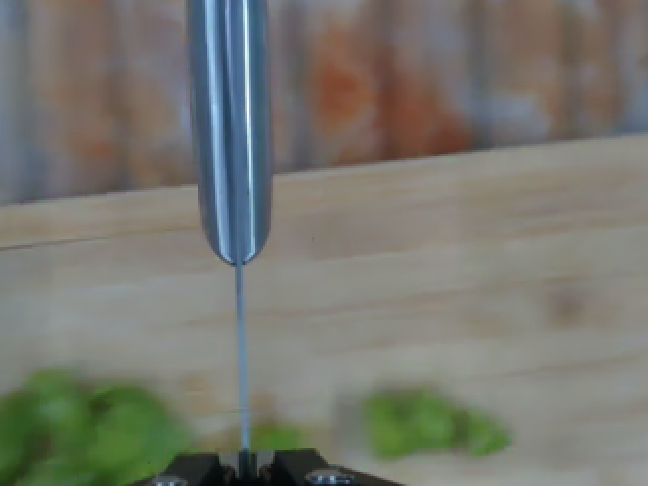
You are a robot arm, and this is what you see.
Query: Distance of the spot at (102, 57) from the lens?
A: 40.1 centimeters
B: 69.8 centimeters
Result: A: 40.1 centimeters
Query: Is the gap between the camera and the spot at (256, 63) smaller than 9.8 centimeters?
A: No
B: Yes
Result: A: No
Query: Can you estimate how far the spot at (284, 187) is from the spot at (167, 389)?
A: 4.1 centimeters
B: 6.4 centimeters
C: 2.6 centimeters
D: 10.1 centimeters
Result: D: 10.1 centimeters
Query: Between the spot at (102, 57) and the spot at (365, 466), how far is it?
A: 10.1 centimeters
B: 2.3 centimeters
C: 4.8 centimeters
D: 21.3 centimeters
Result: D: 21.3 centimeters
